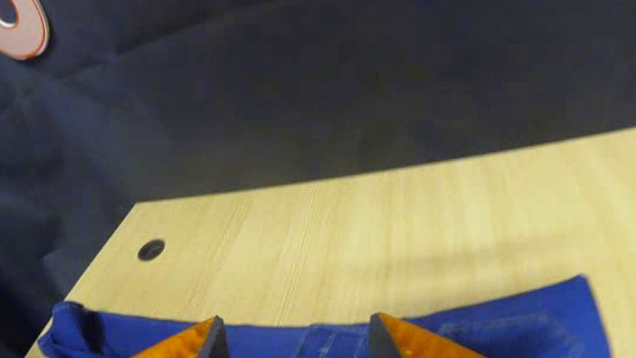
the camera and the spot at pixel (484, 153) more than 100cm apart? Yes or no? no
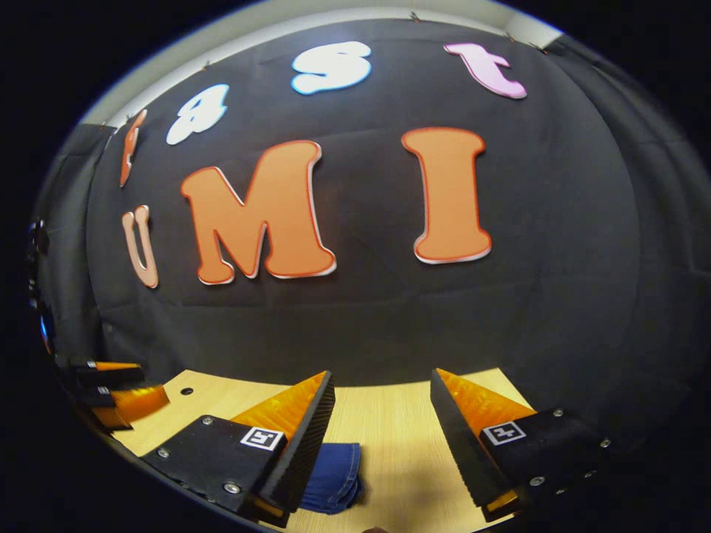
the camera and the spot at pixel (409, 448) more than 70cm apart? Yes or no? no
